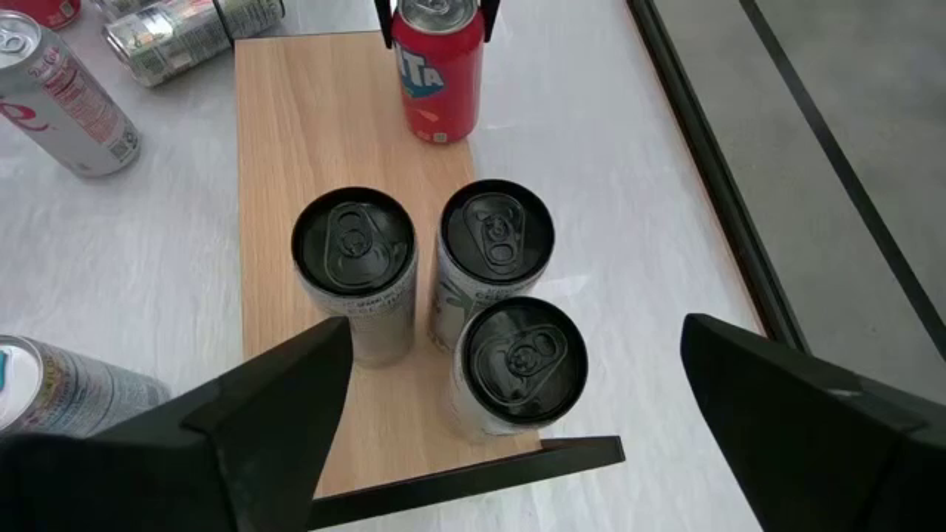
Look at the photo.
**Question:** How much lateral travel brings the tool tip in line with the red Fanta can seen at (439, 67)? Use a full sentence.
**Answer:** To be in line with the red Fanta can seen at (439, 67), the fingertips should slide 3.4 centimeters left.

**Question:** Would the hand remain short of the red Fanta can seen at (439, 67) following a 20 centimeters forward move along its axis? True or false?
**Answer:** true

